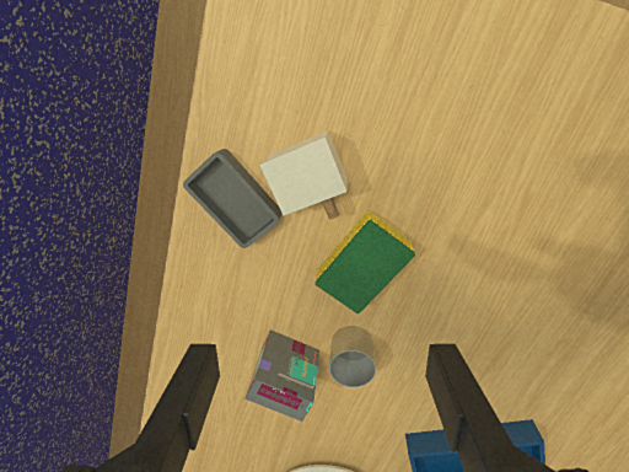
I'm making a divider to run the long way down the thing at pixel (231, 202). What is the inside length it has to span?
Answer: 9.5 centimetres
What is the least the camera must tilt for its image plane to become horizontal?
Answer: 23 deg
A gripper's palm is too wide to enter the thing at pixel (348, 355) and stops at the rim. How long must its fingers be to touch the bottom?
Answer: 4.9 centimetres
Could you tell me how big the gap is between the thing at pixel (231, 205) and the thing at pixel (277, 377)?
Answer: 13.8 centimetres
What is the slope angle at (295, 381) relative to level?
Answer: 90 deg
